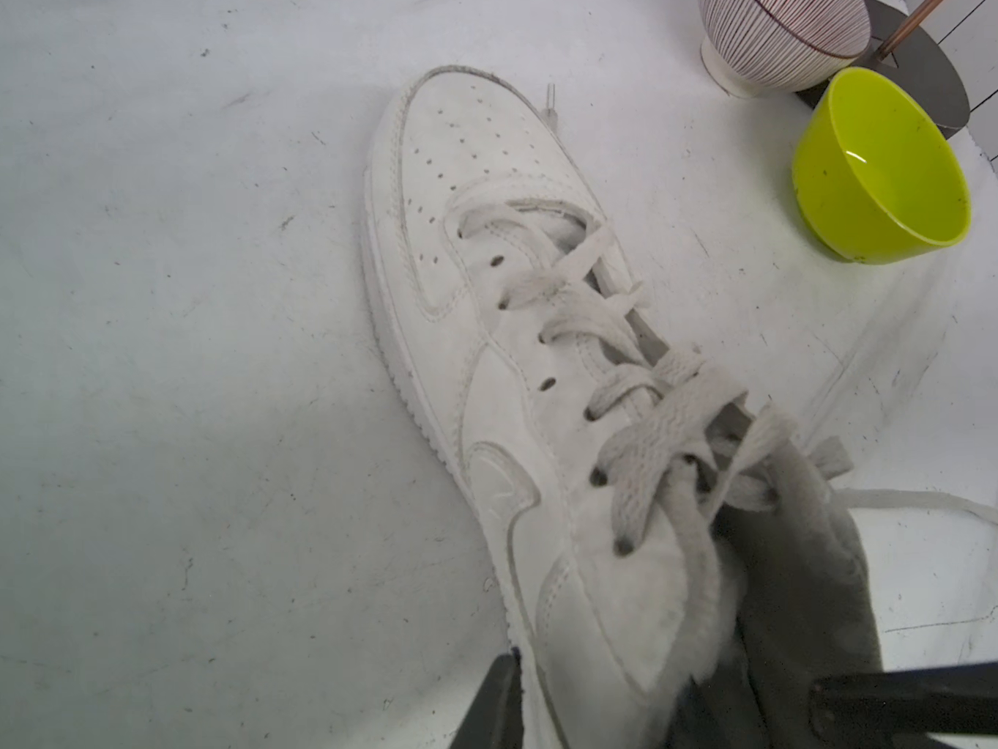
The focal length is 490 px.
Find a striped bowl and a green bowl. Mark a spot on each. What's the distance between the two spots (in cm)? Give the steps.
Striped bowl: at (785, 48), depth ≈ 26.7 cm
Green bowl: at (912, 194), depth ≈ 31.9 cm
Offset in the image plane ≈ 11.8 cm
Depth offset = 31.9 - 26.7 = 5.2 cm
Distance = √(offset in the image plane² + depth offset²) = √(11.8² + 5.2²) = 12.9 cm
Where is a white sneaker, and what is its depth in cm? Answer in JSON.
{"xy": [561, 426], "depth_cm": 10.1}
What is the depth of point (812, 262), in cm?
29.8
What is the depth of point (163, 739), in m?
0.126
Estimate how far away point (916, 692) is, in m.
0.092
